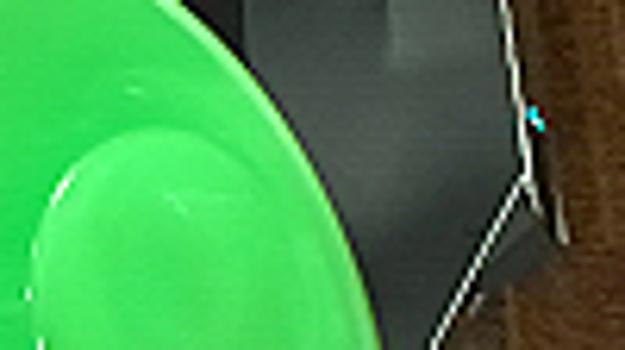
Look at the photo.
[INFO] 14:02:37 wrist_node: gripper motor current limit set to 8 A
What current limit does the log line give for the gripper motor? 8 A
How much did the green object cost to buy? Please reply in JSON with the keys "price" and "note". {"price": null, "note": "The price can't be told from the photo."}
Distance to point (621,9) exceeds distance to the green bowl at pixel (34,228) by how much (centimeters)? By about 48.4 centimeters.
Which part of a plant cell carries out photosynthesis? The chloroplast
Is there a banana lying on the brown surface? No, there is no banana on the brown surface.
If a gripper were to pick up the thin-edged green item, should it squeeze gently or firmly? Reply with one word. Gently
